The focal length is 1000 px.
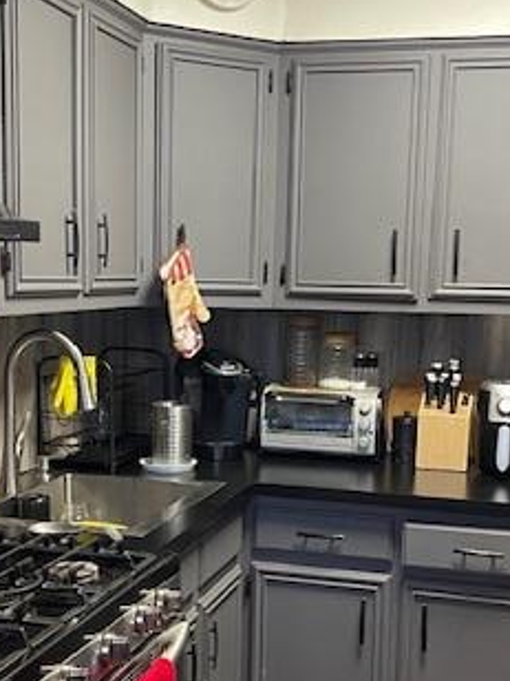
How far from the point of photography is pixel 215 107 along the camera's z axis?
10.0 ft

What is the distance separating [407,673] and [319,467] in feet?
2.17

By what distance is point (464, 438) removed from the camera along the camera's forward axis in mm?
3014

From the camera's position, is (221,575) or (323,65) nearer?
(221,575)

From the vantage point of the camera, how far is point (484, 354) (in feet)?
10.8

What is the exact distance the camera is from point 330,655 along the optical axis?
2820 mm

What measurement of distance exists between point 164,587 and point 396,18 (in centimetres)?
189

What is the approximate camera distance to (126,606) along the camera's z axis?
5.91 feet

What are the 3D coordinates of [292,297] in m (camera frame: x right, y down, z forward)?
(0.12, -0.13, 3.15)

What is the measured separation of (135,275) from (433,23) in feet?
3.79

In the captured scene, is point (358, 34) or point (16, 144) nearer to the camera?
point (16, 144)

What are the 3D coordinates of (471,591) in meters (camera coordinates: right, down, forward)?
(0.59, 0.69, 2.70)

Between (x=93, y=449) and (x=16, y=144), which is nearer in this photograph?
(x=16, y=144)

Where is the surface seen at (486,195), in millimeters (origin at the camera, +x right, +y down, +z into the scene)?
(686, -424, 2994)

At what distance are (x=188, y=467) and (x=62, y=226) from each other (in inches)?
33.6

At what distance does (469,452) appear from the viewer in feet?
10.1

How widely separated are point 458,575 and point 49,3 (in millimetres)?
1787

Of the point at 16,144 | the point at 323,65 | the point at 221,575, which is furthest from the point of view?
the point at 323,65

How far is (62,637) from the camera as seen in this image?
156 cm

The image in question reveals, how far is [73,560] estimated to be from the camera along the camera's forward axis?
1977 millimetres

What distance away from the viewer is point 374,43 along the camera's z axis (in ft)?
10.0

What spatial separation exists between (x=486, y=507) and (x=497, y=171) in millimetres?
998

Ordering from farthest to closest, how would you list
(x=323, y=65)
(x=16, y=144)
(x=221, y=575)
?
1. (x=323, y=65)
2. (x=221, y=575)
3. (x=16, y=144)
